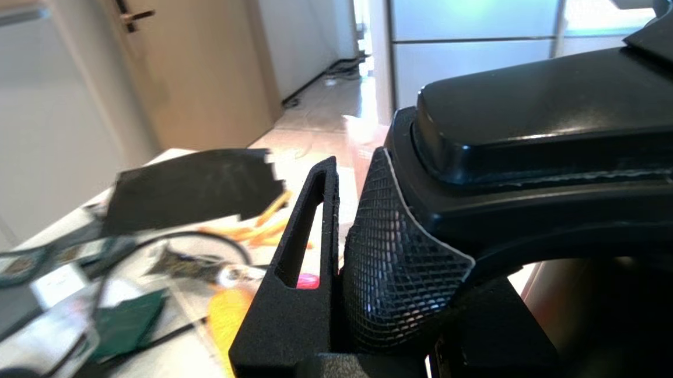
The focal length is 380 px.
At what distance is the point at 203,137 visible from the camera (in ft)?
7.85

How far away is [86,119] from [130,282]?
1.44 m

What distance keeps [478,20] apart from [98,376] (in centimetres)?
161.2

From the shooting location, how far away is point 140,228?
585mm

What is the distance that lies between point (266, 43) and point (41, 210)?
1.90m

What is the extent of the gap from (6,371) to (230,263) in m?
0.24

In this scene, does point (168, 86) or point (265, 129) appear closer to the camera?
point (168, 86)

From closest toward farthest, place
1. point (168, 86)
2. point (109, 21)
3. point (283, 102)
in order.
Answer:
point (109, 21), point (168, 86), point (283, 102)

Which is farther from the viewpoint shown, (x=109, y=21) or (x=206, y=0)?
(x=206, y=0)

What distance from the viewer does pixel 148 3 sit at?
6.284 ft

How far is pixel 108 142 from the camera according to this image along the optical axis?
1722mm

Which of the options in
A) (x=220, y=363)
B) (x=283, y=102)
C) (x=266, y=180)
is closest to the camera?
(x=220, y=363)

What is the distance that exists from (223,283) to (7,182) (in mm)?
1451

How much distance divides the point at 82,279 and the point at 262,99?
2.53 metres

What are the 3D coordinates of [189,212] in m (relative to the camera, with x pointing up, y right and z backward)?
(-0.038, -0.239, -0.613)

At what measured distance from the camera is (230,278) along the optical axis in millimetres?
434

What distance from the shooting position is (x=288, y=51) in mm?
3327

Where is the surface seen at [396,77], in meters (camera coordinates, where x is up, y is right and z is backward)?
(0.525, 0.281, -1.766)

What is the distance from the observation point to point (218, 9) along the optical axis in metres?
2.34

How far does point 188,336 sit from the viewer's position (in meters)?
0.41

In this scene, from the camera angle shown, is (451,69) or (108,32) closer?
(451,69)

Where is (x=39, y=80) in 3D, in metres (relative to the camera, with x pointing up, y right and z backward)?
(0.411, -1.126, -1.424)

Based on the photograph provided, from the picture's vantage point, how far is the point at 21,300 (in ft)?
1.55
